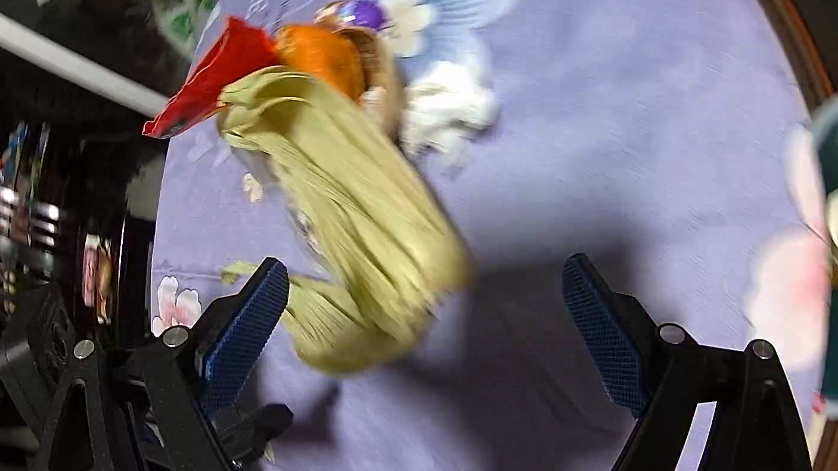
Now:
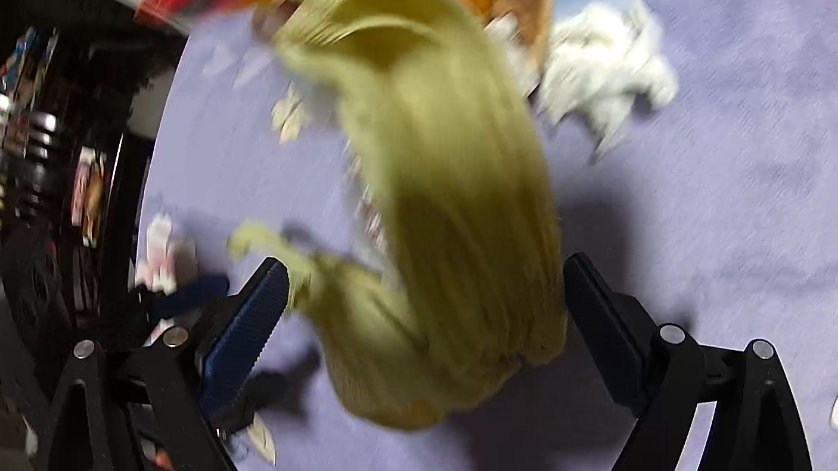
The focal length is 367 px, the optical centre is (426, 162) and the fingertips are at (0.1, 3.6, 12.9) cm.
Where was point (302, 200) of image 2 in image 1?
[272, 242]
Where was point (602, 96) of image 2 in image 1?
[438, 130]
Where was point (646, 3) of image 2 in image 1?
[488, 47]
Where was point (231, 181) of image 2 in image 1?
[220, 238]
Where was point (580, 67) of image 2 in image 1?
[422, 113]
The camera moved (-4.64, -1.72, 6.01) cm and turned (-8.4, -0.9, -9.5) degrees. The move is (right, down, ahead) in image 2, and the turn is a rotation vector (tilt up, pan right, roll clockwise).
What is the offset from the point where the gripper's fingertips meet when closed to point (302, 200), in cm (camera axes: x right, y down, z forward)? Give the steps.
Same point in image 1: (272, 242)
Lens distortion: too large to triangulate
Estimated depth ≈ 18.8 cm
Right of the camera ≈ -6.6 cm
Down from the camera ≈ 2.1 cm
Offset = (right, down, depth) - fingertips = (-6.6, 2.1, 18.8) - (0.1, 3.6, 12.9) = (-6.7, -1.5, 5.9) cm
Between the fingers? no
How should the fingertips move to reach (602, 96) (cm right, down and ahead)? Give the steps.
Same point in image 1: (438, 130)
Lens distortion: too large to triangulate
Estimated depth ≈ 11.4 cm
Right of the camera ≈ 6.0 cm
Down from the camera ≈ -2.3 cm
Offset = (right, down, depth) - fingertips = (6.0, -2.3, 11.4) - (0.1, 3.6, 12.9) = (5.9, -5.9, -1.5) cm
Between the fingers? no
